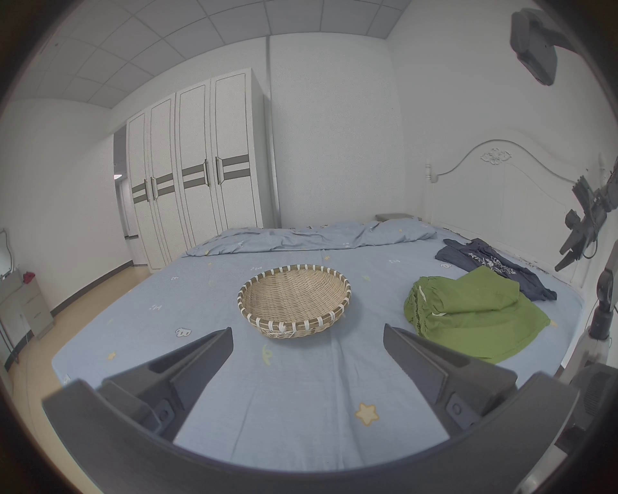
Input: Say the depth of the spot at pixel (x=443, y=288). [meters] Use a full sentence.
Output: In this image, the depth of the spot at pixel (x=443, y=288) is roughly 0.40 m.
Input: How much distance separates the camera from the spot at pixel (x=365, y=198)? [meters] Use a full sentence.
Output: The distance from the camera to the spot at pixel (x=365, y=198) is 1.85 m.
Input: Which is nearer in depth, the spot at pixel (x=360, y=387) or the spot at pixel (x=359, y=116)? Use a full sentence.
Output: Between the spot at pixel (x=360, y=387) and the spot at pixel (x=359, y=116), the lens is nearest to the spot at pixel (x=360, y=387).
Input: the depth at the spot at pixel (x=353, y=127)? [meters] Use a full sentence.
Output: The camera is separated from the spot at pixel (x=353, y=127) by 1.60 m.
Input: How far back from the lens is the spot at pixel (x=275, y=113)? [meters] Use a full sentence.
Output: The spot at pixel (x=275, y=113) appears at a camera distance of 1.53 m.
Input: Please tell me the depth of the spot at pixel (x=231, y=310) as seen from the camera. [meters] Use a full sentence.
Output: The distance from the camera to the spot at pixel (x=231, y=310) is 0.45 m.
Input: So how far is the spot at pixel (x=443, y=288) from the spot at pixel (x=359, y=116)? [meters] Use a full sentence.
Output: The Euclidean distance from the spot at pixel (x=443, y=288) to the spot at pixel (x=359, y=116) measures 1.99 m.
